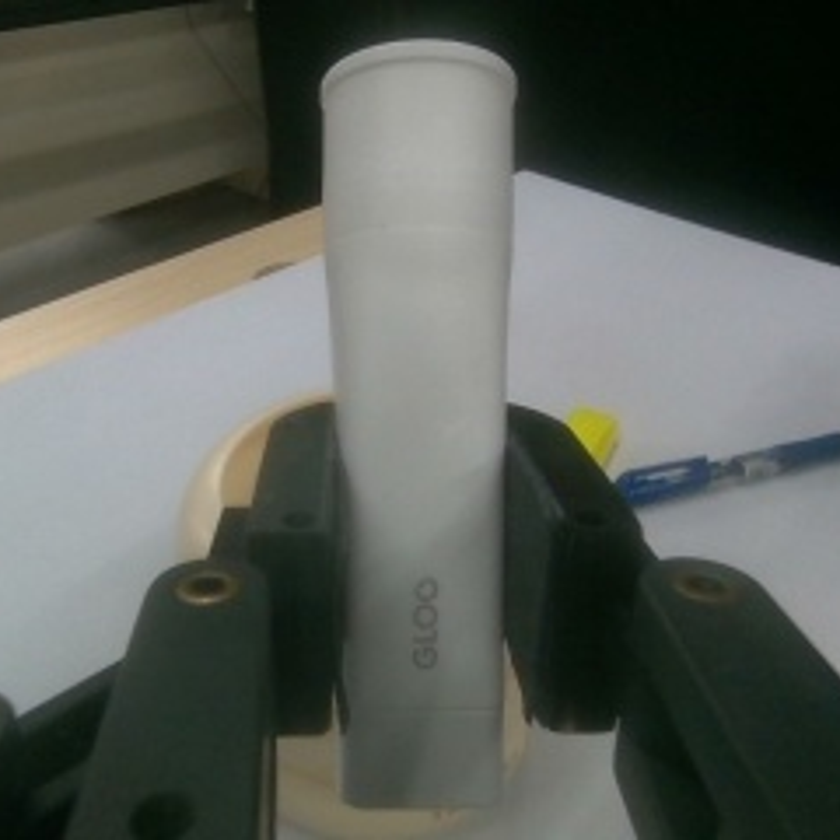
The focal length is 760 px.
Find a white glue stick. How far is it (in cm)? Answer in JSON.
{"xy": [418, 96], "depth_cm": 8.6}
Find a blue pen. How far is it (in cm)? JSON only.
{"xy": [670, 481], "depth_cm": 32.3}
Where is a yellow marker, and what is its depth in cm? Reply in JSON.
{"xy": [600, 421], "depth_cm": 35.1}
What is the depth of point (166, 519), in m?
0.319
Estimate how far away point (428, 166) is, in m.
0.086
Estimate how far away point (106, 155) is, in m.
1.586
